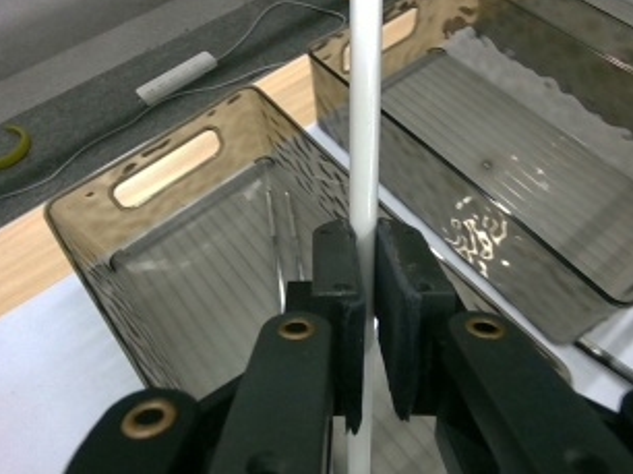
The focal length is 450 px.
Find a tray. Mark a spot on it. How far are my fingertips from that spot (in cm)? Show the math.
Where the fingertips would meet: at (364, 255), depth ~ 11.4 cm
Tray: at (574, 150), depth ~ 35.7 cm
Forward = object depth - fingertip depth = 35.7 - 11.4 = 24.3 cm
Right of the fingertips ~ 18.8 cm
Down from the fingertips ~ -6.8 cm
Distance = sqrt(forward**2 + right**2 + down**2) = sqrt(24.3**2 + 18.8**2 + (-6.8)**2) = 31.5 cm
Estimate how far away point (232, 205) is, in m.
0.35
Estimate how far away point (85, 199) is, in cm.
28.6
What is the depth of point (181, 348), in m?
0.29
